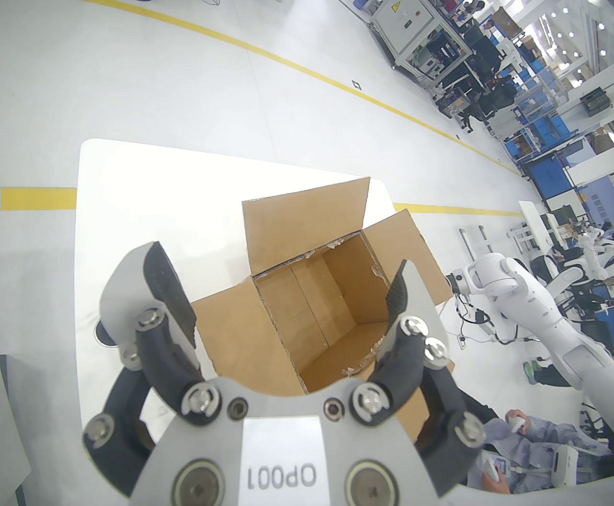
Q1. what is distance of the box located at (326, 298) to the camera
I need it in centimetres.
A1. 60.4 cm.

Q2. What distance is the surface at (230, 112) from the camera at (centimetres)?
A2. 155.3 cm.

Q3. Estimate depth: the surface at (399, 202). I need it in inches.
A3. 92.2 in.

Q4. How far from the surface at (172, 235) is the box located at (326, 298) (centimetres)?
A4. 39.7 cm.

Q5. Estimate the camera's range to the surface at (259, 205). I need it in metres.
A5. 0.340 m.

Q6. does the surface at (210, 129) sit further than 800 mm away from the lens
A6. Yes.

